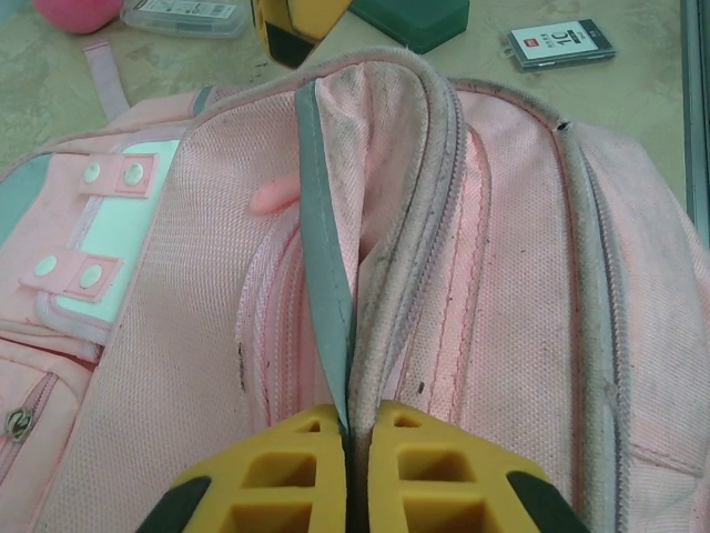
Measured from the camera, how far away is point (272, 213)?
6.68 inches

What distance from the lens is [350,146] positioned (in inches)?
5.03

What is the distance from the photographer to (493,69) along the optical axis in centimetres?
40.1

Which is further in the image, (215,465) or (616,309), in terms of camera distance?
(616,309)

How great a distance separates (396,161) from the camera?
12.3 cm

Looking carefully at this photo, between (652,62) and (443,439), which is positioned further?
(652,62)

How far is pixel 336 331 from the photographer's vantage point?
9.5cm

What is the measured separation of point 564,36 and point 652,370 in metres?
0.397

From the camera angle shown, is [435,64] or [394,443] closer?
[394,443]

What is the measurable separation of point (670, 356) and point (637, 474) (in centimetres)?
3.4

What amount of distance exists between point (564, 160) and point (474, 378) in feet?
0.247

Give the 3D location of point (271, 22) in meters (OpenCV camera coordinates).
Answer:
(-0.033, -0.102, 0.180)

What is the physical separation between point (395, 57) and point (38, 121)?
40.8 centimetres

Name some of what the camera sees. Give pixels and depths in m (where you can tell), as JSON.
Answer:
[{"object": "dark flat book", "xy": [411, 17], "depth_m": 0.408}, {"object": "pale flat box", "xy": [183, 13]}]

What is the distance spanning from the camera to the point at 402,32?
41.7cm

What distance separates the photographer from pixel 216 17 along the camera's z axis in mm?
444

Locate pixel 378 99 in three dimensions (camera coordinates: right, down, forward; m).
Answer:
(0.009, -0.052, 0.135)

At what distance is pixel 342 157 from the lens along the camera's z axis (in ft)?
0.411
